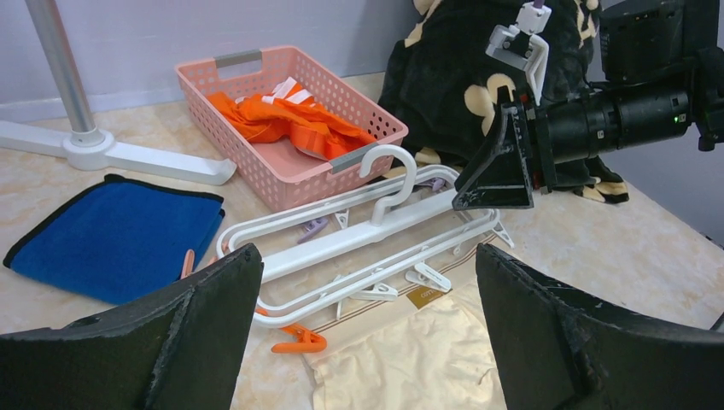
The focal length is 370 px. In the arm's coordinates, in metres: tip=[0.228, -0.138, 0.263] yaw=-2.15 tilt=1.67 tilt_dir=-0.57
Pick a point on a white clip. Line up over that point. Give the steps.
White clip: at (383, 292)
Where the gripper would land: below the image
Error right in the image ≈ 0.059 m
Error up in the image ≈ 0.139 m
Image right, in the arm's axes = (cos(yaw), sin(yaw)) = (cos(-2.15), sin(-2.15)) = (-0.547, -0.837)
Image up, in the arm's axes = (-sin(yaw), cos(yaw)) = (0.837, -0.547)
Move = error right · image right + error up · image up = 0.059 · (-0.547, -0.837) + 0.139 · (0.837, -0.547) = (0.084, -0.125) m
Target = tip + move = (0.228, -0.138) + (0.084, -0.125) = (0.312, -0.263) m
Length of the move = √(0.084² + (-0.125)²) = 0.151 m
Already lined up (within 0.02 m)? 0.151 ≥ 0.02, so no
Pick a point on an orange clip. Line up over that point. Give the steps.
Orange clip: at (310, 343)
Where the gripper would land: below the image
Error right in the image ≈ -0.017 m
Error up in the image ≈ 0.068 m
Image right, in the arm's axes = (cos(yaw), sin(yaw)) = (cos(-2.15), sin(-2.15)) = (-0.547, -0.837)
Image up, in the arm's axes = (-sin(yaw), cos(yaw)) = (0.837, -0.547)
Move = error right · image right + error up · image up = -0.017 · (-0.547, -0.837) + 0.068 · (0.837, -0.547) = (0.066, -0.023) m
Target = tip + move = (0.228, -0.138) + (0.066, -0.023) = (0.294, -0.161) m
Length of the move = √(0.066² + (-0.023)²) = 0.070 m
Already lined up (within 0.02 m)? 0.070 ≥ 0.02, so no
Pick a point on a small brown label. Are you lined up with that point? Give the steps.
Small brown label: at (423, 295)
Where the gripper would land: below the image
Error right in the image ≈ 0.108 m
Error up in the image ≈ 0.144 m
Image right, in the arm's axes = (cos(yaw), sin(yaw)) = (cos(-2.15), sin(-2.15)) = (-0.547, -0.837)
Image up, in the arm's axes = (-sin(yaw), cos(yaw)) = (0.837, -0.547)
Move = error right · image right + error up · image up = 0.108 · (-0.547, -0.837) + 0.144 · (0.837, -0.547) = (0.061, -0.169) m
Target = tip + move = (0.228, -0.138) + (0.061, -0.169) = (0.289, -0.307) m
Length of the move = √(0.061² + (-0.169)²) = 0.180 m
Lined up (within 0.02 m)? 0.180 ≥ 0.02, so no
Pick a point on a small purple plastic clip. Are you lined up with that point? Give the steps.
Small purple plastic clip: at (315, 225)
Where the gripper would land: below the image
Error right in the image ≈ -0.027 m
Error up in the image ≈ 0.217 m
Image right, in the arm's axes = (cos(yaw), sin(yaw)) = (cos(-2.15), sin(-2.15)) = (-0.547, -0.837)
Image up, in the arm's axes = (-sin(yaw), cos(yaw)) = (0.837, -0.547)
Move = error right · image right + error up · image up = -0.027 · (-0.547, -0.837) + 0.217 · (0.837, -0.547) = (0.196, -0.096) m
Target = tip + move = (0.228, -0.138) + (0.196, -0.096) = (0.424, -0.234) m
Length of the move = √(0.196² + (-0.096)²) = 0.218 m
Lined up (within 0.02 m)? 0.218 ≥ 0.02, so no
